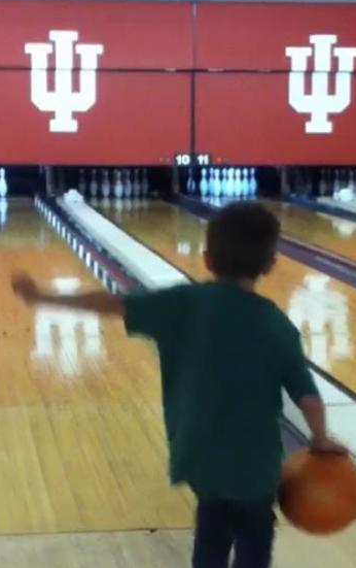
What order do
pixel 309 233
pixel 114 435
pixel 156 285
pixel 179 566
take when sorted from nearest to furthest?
pixel 179 566 < pixel 114 435 < pixel 156 285 < pixel 309 233

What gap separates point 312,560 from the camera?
9.70 feet

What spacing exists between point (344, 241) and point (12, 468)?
6.33 m

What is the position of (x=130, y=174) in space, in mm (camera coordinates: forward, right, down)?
(14402, -520, -1185)

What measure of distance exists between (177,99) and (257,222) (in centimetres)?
1123

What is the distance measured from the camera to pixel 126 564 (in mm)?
2913

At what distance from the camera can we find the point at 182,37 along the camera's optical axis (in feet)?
43.9

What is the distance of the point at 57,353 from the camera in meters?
5.34

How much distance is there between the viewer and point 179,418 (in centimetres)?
233

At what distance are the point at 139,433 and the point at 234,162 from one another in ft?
31.6

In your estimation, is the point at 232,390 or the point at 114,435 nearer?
the point at 232,390

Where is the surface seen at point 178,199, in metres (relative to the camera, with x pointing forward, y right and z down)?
(13.57, 0.01, -0.86)

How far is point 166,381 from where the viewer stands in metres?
2.39

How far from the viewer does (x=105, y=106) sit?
1333cm

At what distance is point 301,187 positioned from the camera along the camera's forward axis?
569 inches

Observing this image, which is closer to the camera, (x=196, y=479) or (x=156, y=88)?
(x=196, y=479)

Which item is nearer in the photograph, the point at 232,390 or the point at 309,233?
the point at 232,390

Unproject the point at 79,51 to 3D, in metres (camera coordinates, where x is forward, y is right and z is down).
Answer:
(13.23, -0.98, -2.31)

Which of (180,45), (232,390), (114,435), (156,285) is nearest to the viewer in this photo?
(232,390)

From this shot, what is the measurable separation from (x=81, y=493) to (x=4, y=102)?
10.1m

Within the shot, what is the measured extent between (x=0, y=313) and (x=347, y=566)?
12.1 feet

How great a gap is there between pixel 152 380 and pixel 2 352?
2.64ft

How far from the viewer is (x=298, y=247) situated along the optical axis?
941cm
